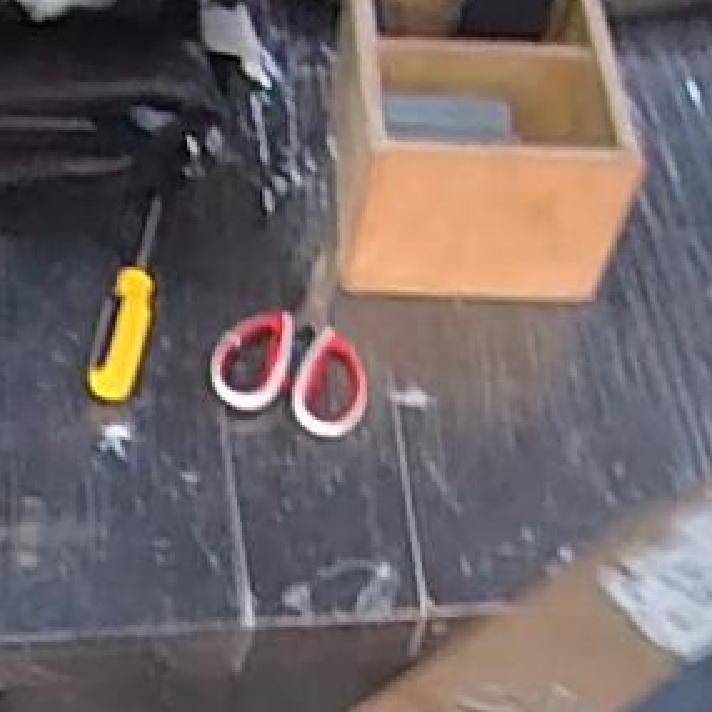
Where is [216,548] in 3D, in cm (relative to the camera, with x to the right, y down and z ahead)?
(-9.2, 12.7, 92.3)

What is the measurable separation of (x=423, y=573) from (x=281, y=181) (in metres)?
0.45

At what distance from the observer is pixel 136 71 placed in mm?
1035

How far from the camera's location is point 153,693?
5.255ft

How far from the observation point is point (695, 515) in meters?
0.60

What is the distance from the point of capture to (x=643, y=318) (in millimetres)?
1162

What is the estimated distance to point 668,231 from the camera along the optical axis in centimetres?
122.3

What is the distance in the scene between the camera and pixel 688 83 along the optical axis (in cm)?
143.0

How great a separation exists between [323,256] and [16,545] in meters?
0.34

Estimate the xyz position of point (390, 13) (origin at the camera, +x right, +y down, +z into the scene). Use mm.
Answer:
(26, -267, 1137)

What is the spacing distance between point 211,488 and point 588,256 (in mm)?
350

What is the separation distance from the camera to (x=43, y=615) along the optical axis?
870 mm

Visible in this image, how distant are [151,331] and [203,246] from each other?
0.10 m

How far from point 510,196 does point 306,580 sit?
1.077 ft

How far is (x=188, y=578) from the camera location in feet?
2.98

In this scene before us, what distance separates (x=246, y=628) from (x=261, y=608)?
0.054 ft

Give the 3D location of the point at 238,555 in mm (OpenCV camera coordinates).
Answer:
(-78, 132, 924)

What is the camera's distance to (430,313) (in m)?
1.12
